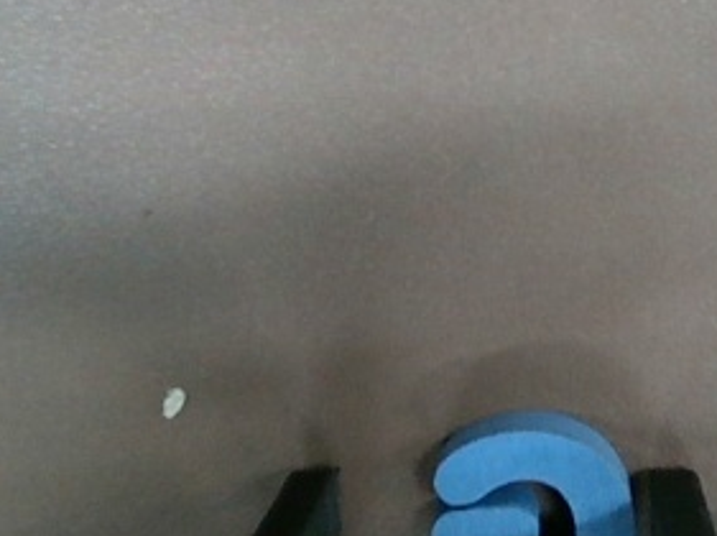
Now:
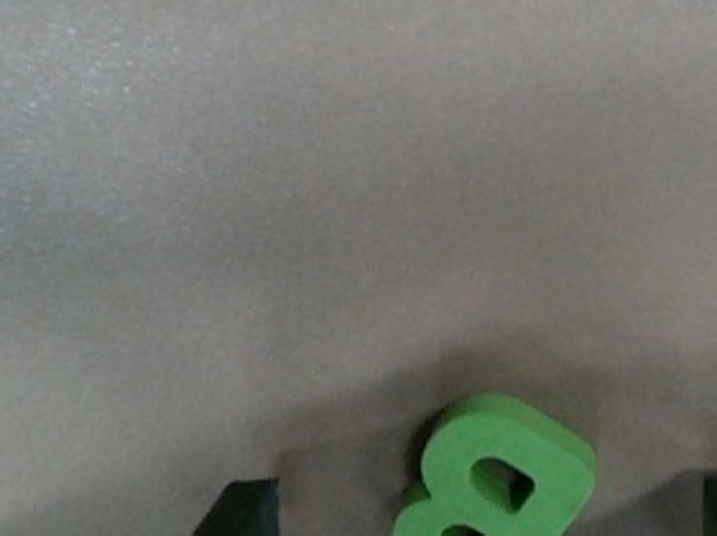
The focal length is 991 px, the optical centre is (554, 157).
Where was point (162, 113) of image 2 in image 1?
[655, 212]
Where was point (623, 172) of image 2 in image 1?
out of view
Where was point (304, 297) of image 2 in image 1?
out of view
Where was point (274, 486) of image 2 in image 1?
on the gripper
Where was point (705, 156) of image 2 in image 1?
out of view
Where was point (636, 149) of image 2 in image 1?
out of view
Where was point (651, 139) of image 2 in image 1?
out of view
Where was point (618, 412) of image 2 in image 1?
out of view
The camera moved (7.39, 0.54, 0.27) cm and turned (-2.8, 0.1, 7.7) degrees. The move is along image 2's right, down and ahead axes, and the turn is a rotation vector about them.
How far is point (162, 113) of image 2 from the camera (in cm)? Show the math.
Match in image 1: (655, 212)
Lens distortion: small
Without the rotation = (655, 212) rotated by (2.8, -0.1, -7.7) degrees = (656, 150)
Shift in x = 656 - 162 = 494 px
Pixels from centre = 656 - 554 = 102 px
Depth = (focal length * move right - pixels from centre * move ahead) / shift = (991 * 7.39 - 102 * 0.27) / 494 = (7323.49 - 27.54) / 494 = 7295.95 / 494 = 14.8 cm
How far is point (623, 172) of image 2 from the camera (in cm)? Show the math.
Match in image 1: out of view, so can't triangulate
Depth by eye ~ 14.7 cm
